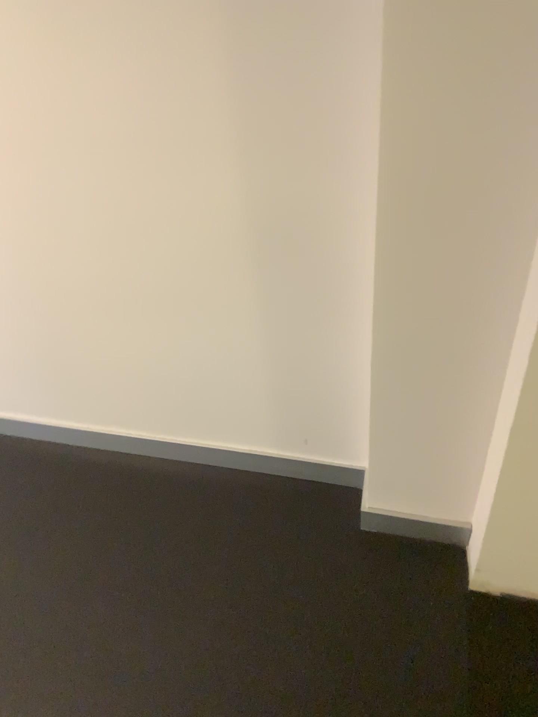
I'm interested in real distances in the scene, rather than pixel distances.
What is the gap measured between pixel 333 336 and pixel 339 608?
629mm

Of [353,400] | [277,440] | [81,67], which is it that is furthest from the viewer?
[277,440]

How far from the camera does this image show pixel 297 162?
1081mm

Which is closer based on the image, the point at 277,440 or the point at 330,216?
the point at 330,216

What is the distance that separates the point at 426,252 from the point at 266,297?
1.34 feet

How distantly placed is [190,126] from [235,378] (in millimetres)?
628

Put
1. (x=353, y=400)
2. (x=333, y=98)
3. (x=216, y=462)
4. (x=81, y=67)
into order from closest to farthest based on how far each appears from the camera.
(x=333, y=98)
(x=81, y=67)
(x=353, y=400)
(x=216, y=462)

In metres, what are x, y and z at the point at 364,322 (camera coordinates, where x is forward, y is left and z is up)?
(1.28, -0.20, 0.07)

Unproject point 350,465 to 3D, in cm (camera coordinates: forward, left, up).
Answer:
(159, -21, -29)

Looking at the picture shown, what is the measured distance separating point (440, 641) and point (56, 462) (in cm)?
117

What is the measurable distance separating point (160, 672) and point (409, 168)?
45.1 inches

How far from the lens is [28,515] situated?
5.41 feet

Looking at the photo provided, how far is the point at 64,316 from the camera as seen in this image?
1505 millimetres

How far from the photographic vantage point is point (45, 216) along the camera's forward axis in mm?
1313

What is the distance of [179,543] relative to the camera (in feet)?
5.06

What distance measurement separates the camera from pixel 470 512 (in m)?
1.39

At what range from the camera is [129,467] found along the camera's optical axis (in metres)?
1.75

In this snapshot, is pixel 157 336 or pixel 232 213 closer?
pixel 232 213

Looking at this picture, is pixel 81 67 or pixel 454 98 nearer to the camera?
pixel 454 98

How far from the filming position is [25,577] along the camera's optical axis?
151cm

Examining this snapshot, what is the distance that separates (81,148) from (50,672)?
3.70 ft

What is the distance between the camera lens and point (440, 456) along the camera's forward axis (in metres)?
1.31

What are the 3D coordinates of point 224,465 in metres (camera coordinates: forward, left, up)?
(1.71, 0.13, -0.31)
